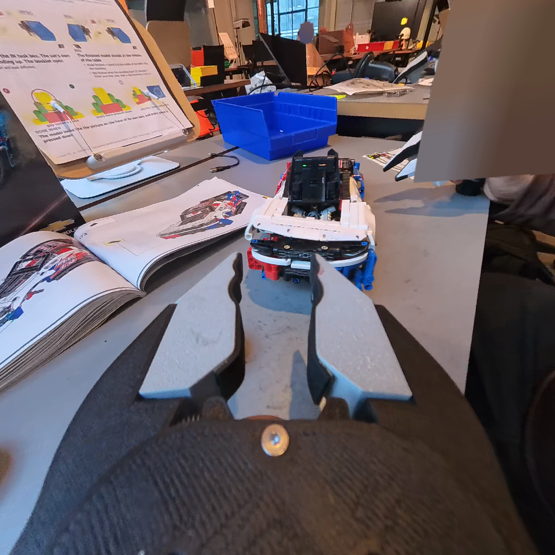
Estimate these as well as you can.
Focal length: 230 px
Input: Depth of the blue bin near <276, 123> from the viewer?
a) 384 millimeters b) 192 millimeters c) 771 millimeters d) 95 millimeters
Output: c
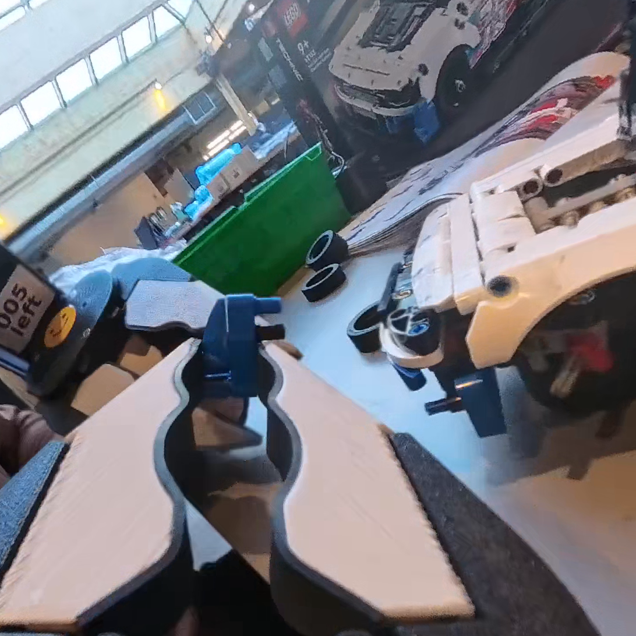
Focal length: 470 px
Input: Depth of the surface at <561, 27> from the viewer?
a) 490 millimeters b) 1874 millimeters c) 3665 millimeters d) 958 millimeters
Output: a
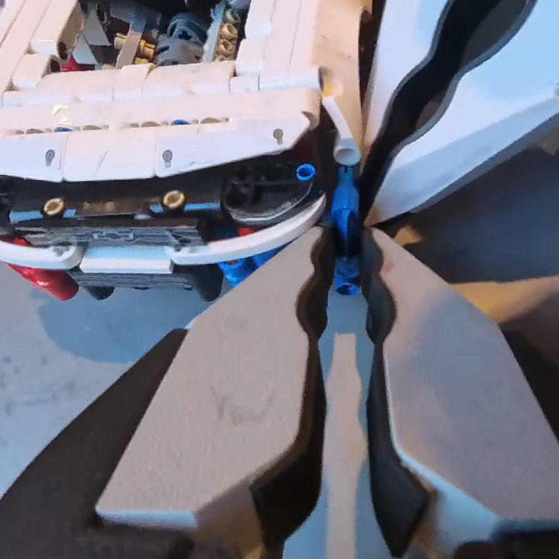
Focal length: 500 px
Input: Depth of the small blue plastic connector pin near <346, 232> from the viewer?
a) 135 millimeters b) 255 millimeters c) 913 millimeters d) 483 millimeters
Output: a
